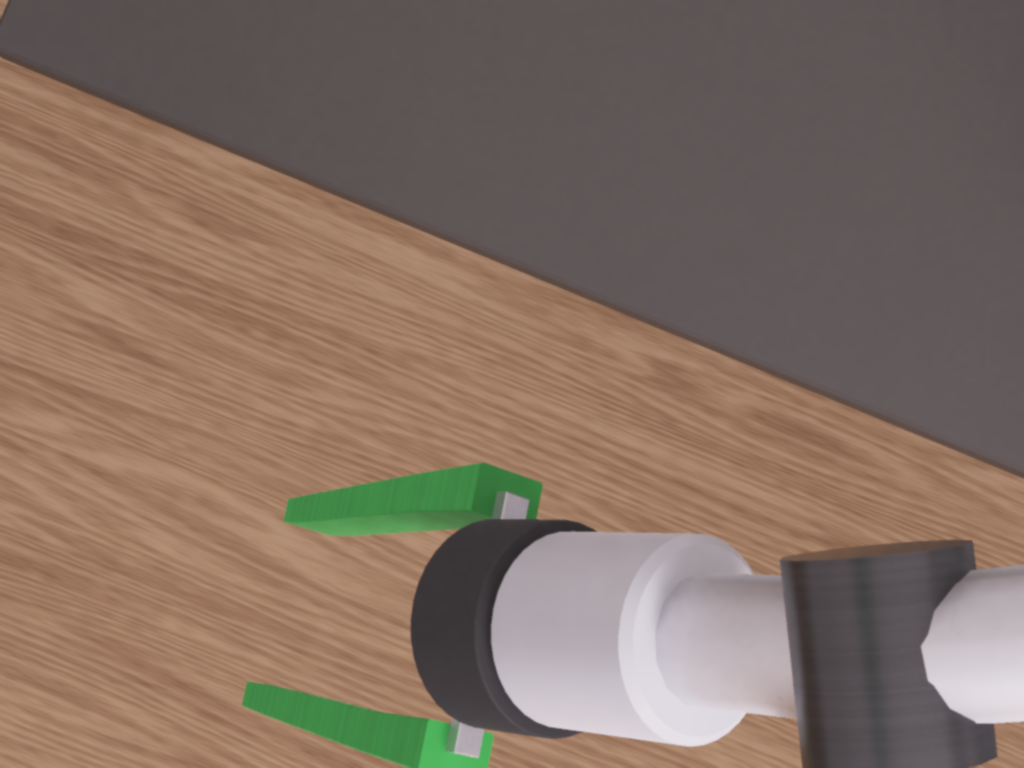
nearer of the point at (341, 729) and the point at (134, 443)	The point at (341, 729)
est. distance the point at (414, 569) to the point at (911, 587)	129 centimeters
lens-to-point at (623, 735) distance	57 centimeters
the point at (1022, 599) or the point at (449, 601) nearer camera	The point at (1022, 599)
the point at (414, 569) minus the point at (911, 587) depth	127 centimeters
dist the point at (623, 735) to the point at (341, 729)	14 centimeters
